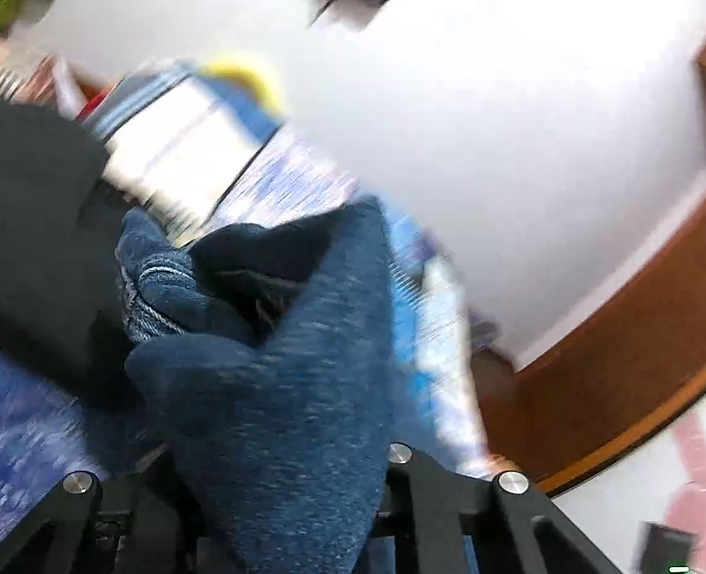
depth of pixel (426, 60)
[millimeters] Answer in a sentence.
From where the picture was taken, pixel (426, 60) is about 1148 mm away.
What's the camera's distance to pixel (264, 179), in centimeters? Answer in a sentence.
From where the picture was taken, pixel (264, 179) is about 55.3 cm away.
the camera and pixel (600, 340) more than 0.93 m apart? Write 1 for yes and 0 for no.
1
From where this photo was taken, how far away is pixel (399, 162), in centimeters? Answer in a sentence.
The distance between the lens and pixel (399, 162) is 140.3 cm.
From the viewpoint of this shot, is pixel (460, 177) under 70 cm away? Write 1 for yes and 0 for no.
0
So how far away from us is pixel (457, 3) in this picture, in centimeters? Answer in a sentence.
Pixel (457, 3) has a depth from the camera of 100.5 cm.
